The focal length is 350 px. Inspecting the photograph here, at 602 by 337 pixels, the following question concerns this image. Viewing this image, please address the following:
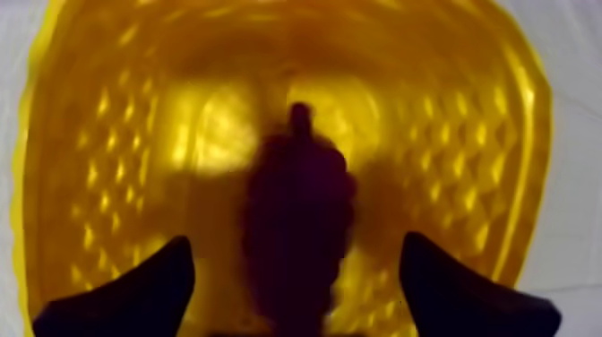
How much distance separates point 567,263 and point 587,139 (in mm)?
109

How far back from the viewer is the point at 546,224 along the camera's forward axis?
227mm

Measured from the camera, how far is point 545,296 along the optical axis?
0.235 meters

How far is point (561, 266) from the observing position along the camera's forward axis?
0.773 ft

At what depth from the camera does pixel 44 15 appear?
0.526 ft

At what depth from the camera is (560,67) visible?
8.54 inches

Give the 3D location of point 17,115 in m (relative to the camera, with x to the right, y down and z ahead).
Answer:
(-0.191, -0.036, 0.166)

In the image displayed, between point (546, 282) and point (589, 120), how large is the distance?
144 mm

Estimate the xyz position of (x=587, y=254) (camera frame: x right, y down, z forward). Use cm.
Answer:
(25.6, 7.8, 24.1)

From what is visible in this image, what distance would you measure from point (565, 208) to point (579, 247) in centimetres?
4.9

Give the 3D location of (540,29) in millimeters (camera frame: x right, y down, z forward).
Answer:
(178, -109, 211)

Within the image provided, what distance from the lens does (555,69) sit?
21.6 cm

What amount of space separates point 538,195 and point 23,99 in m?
0.368

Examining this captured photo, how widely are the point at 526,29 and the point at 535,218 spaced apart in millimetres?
143

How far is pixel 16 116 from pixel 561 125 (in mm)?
393

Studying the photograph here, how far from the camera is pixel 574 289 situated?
242 millimetres

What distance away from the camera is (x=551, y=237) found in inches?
9.04

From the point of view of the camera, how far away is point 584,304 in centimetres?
24.8
